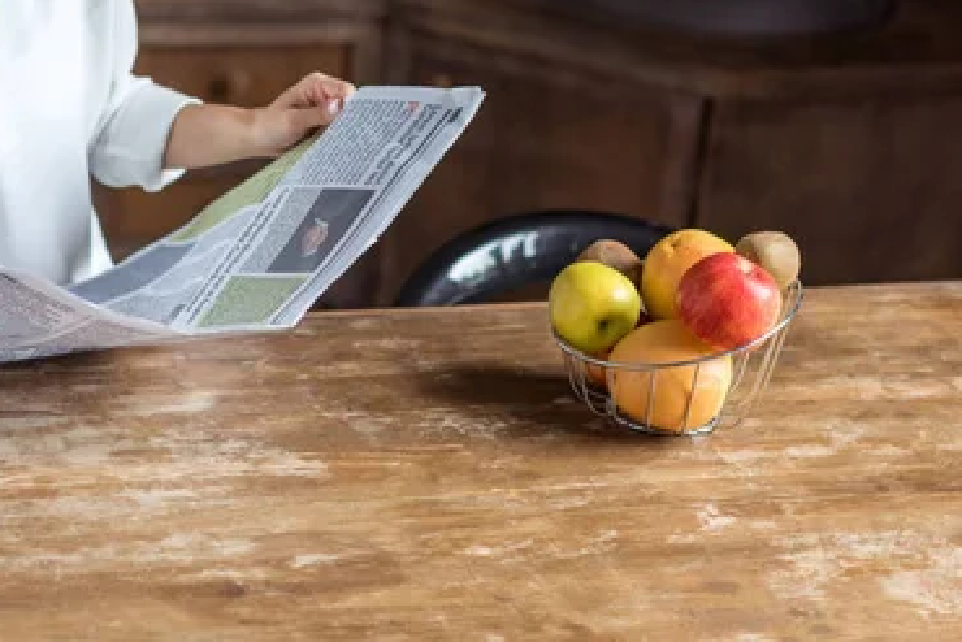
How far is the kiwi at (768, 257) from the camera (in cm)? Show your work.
Endpoints: (744, 235), (797, 280)
Physical size ≈ 5.6 cm
Size in pixels = √((797 − 744)² + (280 − 235)²) = 70 px
Focal length ≈ 3630 px
Distance from the camera = focal length × physical size ÷ size in pixels = 3630 × 5.6 ÷ 70 = 290.4 cm
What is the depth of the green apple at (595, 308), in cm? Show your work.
Endpoints: (594, 260), (594, 357)
Physical size ≈ 7.6 cm
Size in pixels = 357 − 260 = 97 px
Distance from the camera = focal length × physical size ÷ size in pixels = 3630 × 7.6 ÷ 97 = 284.4 cm
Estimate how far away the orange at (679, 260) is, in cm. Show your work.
Endpoints: (721, 237), (649, 313)
Physical size ≈ 8.4 cm
Size in pixels = √((721 − 649)² + (313 − 237)²) = 105 px
Distance from the camera = focal length × physical size ÷ size in pixels = 3630 × 8.4 ÷ 105 = 290.4 cm
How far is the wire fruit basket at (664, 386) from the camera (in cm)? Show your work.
Endpoints: (557, 348), (804, 293)
Physical size ≈ 19.9 cm
Size in pixels = √((804 − 557)² + (348 − 293)²) = 253 px
Distance from the camera = focal length × physical size ÷ size in pixels = 3630 × 19.9 ÷ 253 = 285.5 cm
